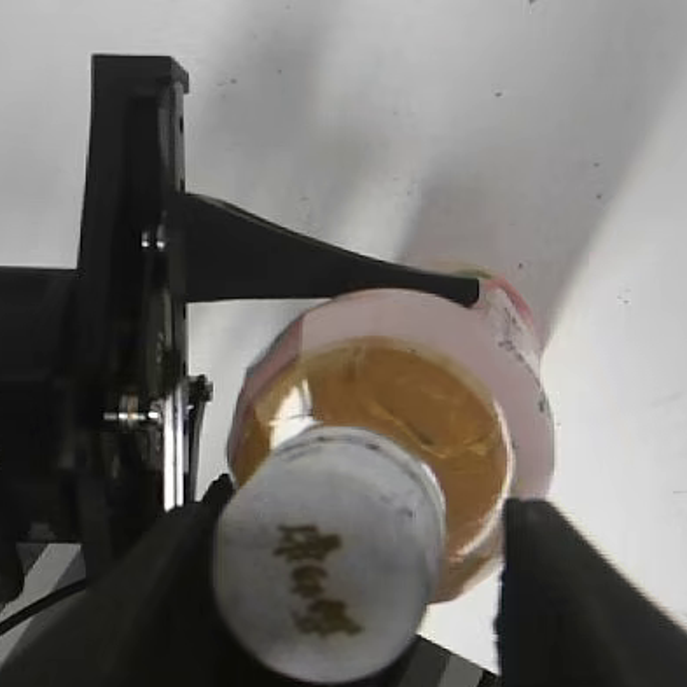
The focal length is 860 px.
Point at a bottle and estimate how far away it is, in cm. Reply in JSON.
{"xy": [394, 418], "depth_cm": 14.4}
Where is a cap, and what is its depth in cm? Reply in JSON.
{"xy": [333, 537], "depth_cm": 10.7}
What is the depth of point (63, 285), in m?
0.188
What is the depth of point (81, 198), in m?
0.337
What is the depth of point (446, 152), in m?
0.306
